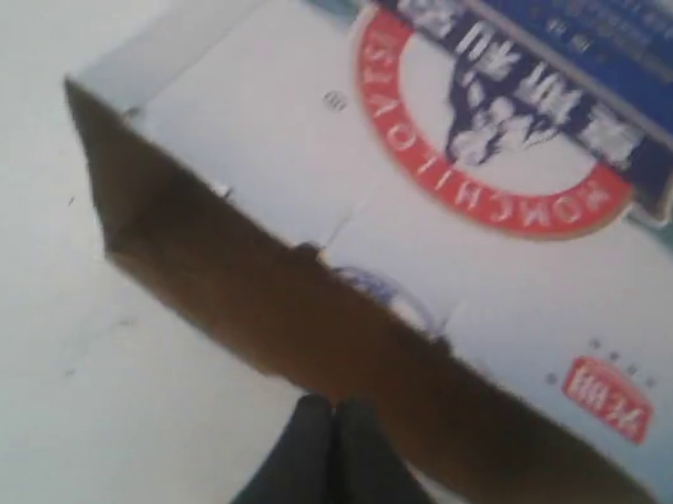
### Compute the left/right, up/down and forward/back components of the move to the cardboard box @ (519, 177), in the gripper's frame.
6.9 centimeters to the right, then 2.6 centimeters up, then 12.6 centimeters forward

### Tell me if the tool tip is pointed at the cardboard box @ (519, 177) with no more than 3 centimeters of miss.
no

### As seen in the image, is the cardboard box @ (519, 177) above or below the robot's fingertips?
above

